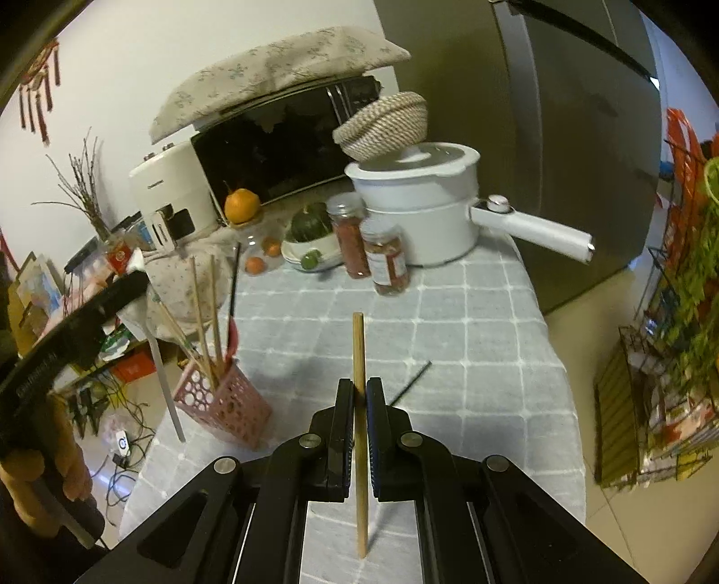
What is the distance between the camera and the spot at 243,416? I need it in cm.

28.6

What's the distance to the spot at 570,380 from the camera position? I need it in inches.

21.2

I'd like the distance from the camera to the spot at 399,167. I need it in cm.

39.5

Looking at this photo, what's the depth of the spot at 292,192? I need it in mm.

600

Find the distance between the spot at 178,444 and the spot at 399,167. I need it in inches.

21.6

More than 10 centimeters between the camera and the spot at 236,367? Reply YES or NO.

YES

